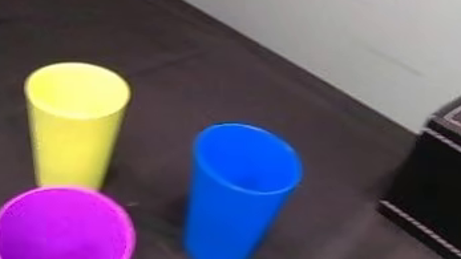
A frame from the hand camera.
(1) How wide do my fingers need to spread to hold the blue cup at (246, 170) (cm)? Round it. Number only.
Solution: 6
